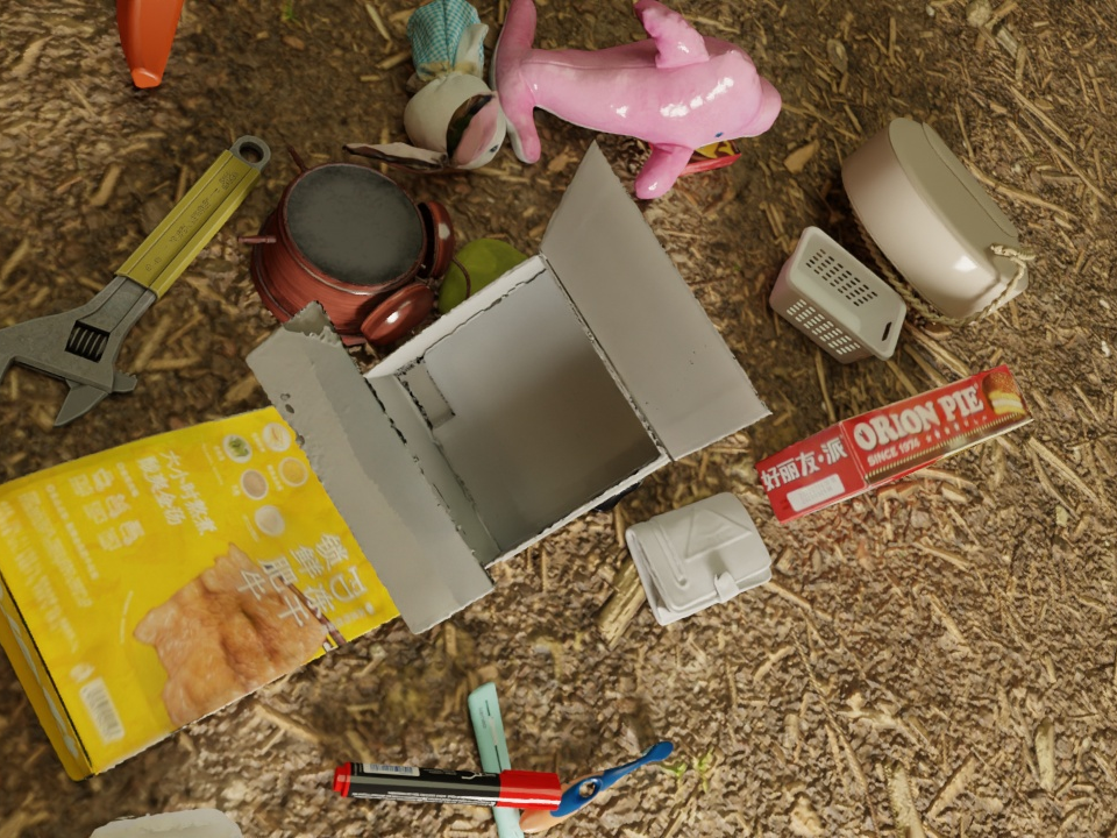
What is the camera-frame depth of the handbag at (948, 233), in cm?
106.4
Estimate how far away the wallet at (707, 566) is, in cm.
84.3
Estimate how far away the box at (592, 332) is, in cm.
64.0
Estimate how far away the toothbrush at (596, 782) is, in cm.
73.9
